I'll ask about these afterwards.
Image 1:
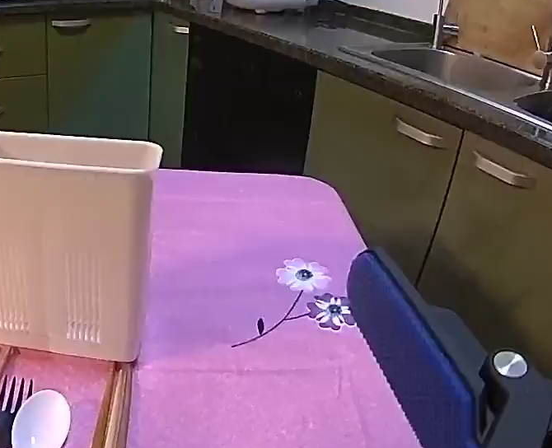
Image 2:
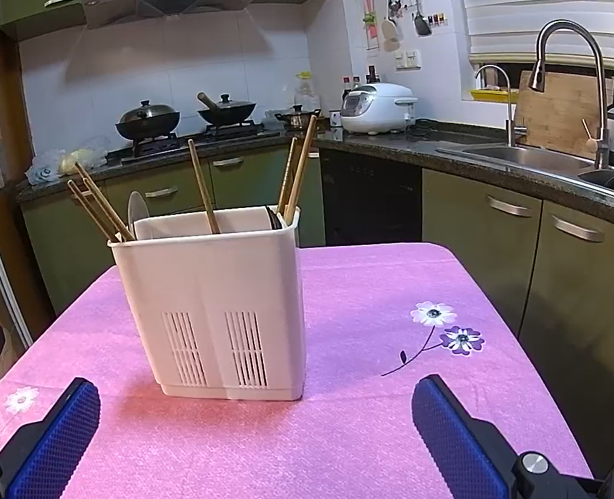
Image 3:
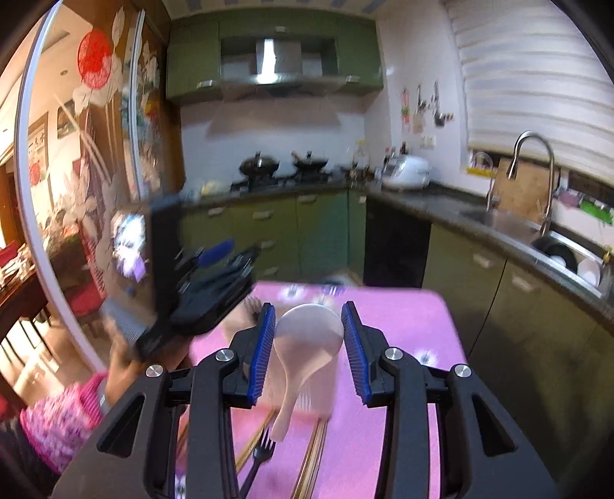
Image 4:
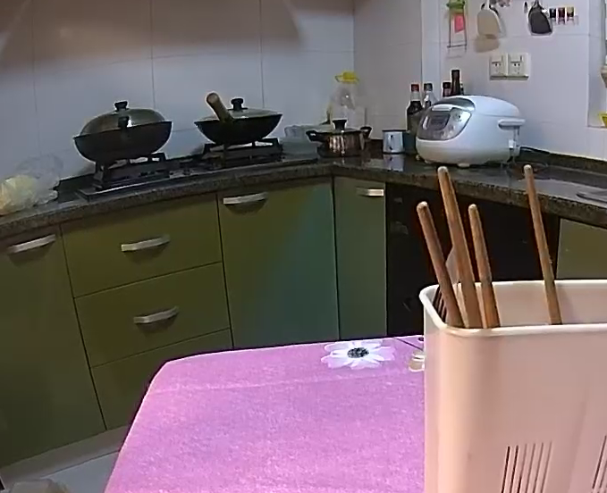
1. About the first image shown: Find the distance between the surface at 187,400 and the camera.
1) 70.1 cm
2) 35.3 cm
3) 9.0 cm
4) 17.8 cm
2) 35.3 cm
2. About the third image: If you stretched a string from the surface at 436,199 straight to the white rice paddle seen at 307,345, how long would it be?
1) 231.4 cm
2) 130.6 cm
2) 130.6 cm
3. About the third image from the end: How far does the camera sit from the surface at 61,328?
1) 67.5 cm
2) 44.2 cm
2) 44.2 cm
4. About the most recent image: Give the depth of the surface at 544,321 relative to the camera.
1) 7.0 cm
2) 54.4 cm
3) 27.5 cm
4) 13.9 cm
3) 27.5 cm
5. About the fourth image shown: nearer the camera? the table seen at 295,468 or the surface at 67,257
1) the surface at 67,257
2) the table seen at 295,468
2) the table seen at 295,468
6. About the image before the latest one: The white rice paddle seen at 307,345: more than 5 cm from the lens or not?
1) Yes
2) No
1) Yes
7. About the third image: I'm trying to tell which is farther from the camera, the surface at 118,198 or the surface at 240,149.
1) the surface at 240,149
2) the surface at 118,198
1) the surface at 240,149
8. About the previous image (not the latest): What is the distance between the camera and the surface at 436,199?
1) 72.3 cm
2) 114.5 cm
2) 114.5 cm
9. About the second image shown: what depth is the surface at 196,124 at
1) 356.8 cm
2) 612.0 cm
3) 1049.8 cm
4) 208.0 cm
4) 208.0 cm
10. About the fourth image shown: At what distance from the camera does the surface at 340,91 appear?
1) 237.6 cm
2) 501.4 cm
1) 237.6 cm
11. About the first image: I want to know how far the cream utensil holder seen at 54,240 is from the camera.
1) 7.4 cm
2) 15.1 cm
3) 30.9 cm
3) 30.9 cm
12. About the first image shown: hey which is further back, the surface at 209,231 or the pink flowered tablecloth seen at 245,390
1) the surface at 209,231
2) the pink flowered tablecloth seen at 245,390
1) the surface at 209,231
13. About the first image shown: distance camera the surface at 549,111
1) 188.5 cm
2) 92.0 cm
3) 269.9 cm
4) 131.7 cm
2) 92.0 cm
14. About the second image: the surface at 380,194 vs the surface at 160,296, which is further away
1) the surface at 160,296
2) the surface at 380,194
2) the surface at 380,194
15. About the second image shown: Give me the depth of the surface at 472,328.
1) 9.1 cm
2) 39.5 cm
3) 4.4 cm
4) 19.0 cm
2) 39.5 cm
